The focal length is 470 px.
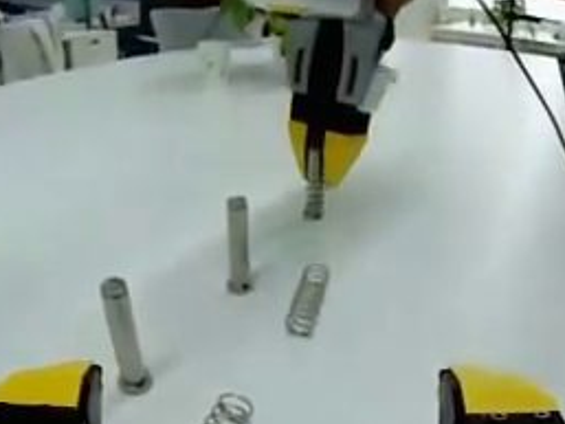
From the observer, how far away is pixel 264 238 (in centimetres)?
33.7

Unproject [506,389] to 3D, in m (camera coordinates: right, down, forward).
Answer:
(0.052, 0.043, 0.095)

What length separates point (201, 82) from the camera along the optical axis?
0.92 meters

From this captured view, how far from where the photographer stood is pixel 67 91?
2.864 ft

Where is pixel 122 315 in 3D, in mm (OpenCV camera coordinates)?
(-65, 43, 180)

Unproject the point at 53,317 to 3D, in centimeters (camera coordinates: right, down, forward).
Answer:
(-13.2, 6.4, 24.3)

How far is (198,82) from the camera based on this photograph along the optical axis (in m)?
0.92

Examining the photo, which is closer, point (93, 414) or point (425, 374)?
point (93, 414)

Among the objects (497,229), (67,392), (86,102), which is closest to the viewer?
(67,392)

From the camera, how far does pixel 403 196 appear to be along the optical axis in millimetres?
403

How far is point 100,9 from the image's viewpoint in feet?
12.62

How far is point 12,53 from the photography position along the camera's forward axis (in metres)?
2.37

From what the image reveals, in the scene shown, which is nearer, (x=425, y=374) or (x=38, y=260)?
(x=425, y=374)

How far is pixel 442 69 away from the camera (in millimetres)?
1118

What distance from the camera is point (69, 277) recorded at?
28.0 centimetres

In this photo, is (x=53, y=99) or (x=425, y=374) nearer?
(x=425, y=374)

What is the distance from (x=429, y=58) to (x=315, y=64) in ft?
3.72

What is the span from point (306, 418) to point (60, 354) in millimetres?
129

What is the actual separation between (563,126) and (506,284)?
1.574ft

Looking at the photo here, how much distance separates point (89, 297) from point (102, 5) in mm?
4460

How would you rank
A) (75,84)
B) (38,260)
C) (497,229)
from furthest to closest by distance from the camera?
(75,84), (497,229), (38,260)

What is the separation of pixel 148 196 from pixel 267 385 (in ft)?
0.80

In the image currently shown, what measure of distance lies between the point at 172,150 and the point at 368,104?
285 millimetres
